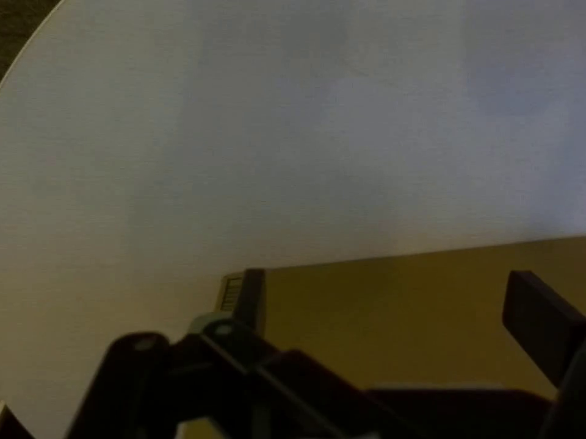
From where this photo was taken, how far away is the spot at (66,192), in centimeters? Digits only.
51.0

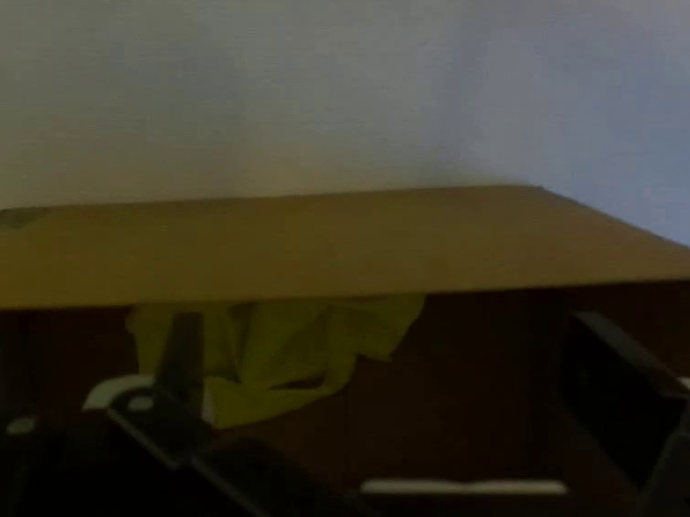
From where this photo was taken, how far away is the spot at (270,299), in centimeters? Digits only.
30.2

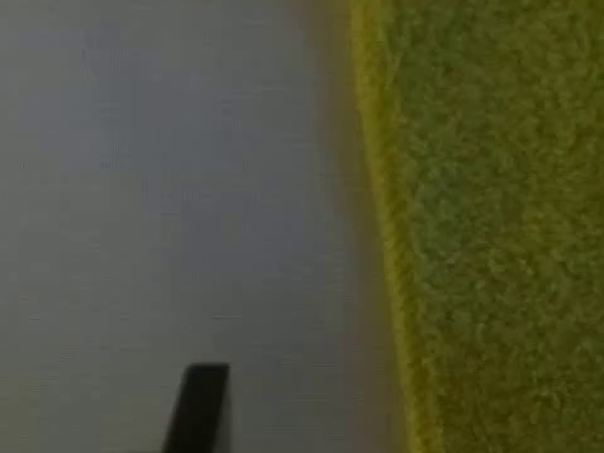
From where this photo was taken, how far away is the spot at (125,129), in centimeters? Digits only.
17.5

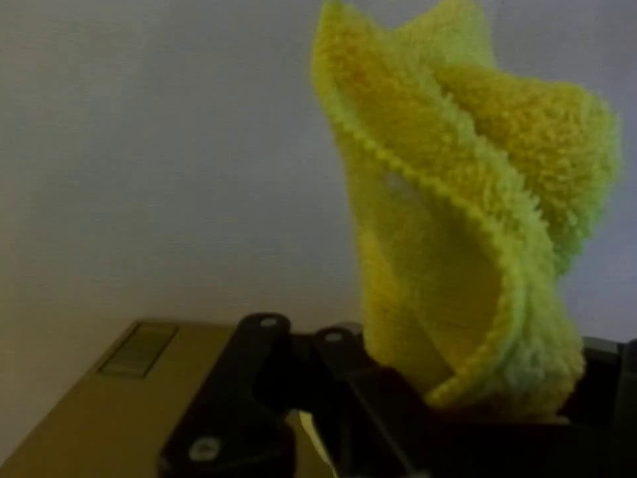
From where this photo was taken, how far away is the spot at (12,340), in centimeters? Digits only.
48.5

